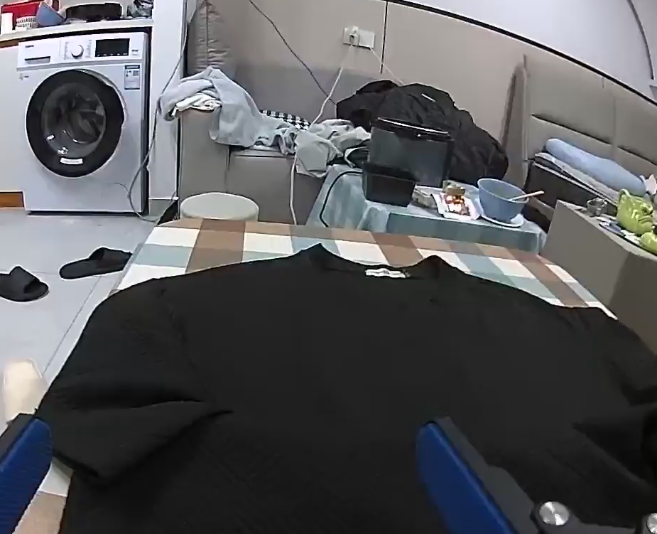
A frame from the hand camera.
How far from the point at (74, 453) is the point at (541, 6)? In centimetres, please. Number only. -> 416.5
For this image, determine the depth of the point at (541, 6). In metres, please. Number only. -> 2.963
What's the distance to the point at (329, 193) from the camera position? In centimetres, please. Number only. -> 182.2
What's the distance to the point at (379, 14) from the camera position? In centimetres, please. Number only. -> 285.5
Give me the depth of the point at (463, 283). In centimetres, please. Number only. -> 70.7
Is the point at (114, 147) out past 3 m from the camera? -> No
